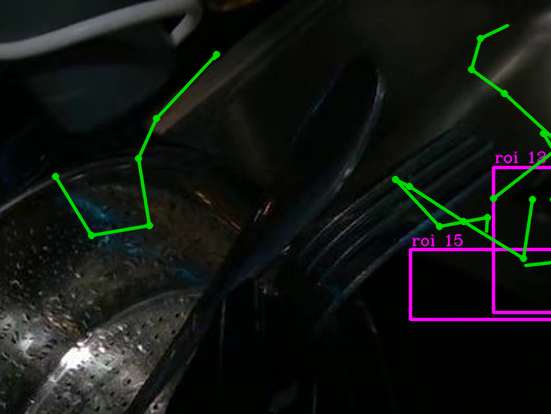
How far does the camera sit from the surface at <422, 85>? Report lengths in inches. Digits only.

21.0

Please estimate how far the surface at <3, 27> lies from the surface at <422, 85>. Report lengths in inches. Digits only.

14.4

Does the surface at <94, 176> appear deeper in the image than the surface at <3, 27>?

No

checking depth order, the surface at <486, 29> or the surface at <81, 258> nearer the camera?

surface at <81, 258>

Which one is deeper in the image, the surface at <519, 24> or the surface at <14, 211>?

surface at <519, 24>

